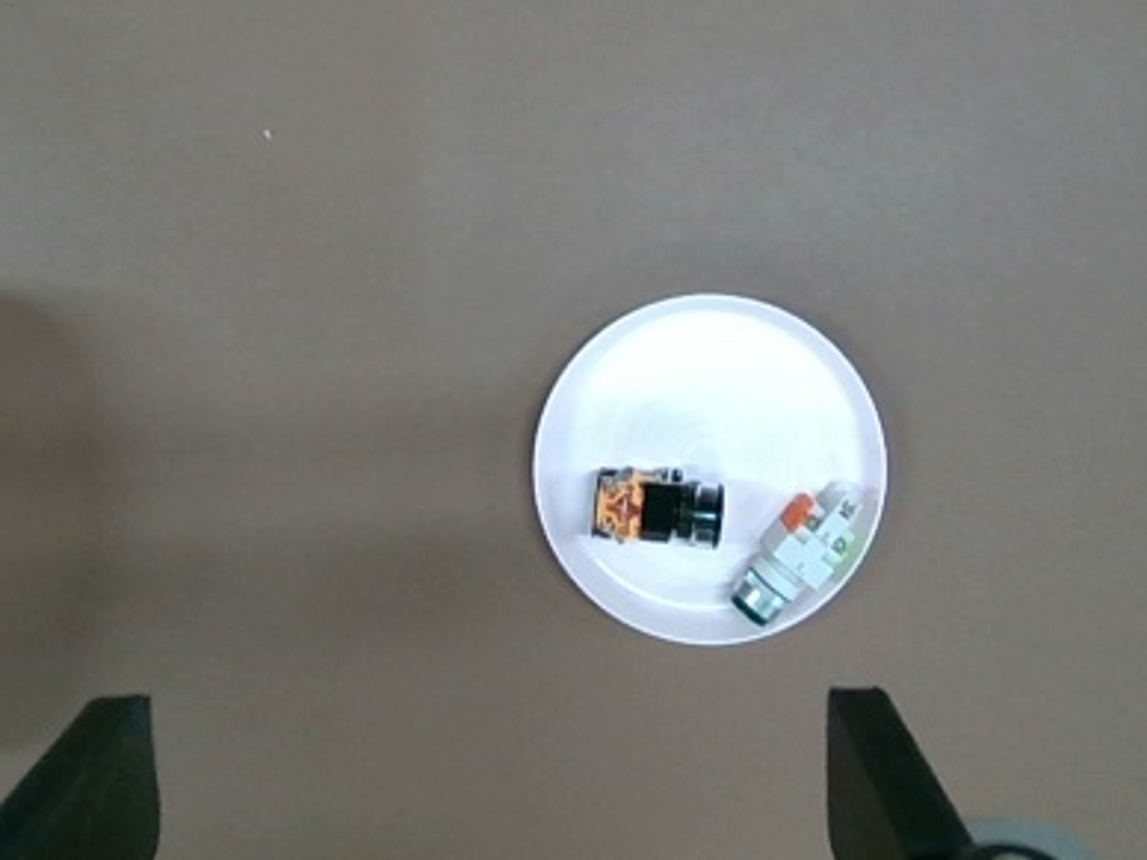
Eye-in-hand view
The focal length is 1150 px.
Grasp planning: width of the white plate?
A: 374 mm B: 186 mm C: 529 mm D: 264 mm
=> B: 186 mm
